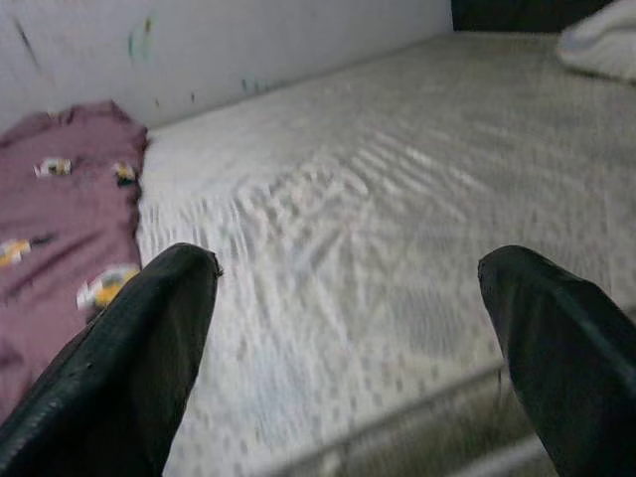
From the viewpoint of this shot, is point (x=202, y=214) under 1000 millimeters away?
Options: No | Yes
Yes
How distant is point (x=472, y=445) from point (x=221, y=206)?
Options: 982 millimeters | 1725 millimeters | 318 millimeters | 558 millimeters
558 millimeters
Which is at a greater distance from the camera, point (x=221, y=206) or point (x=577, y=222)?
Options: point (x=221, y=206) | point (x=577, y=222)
point (x=221, y=206)
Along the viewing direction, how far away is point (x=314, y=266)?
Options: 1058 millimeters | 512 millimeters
512 millimeters
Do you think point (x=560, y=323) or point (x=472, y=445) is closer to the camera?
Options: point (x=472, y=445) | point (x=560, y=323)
point (x=560, y=323)
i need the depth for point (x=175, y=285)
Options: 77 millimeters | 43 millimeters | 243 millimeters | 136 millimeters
77 millimeters
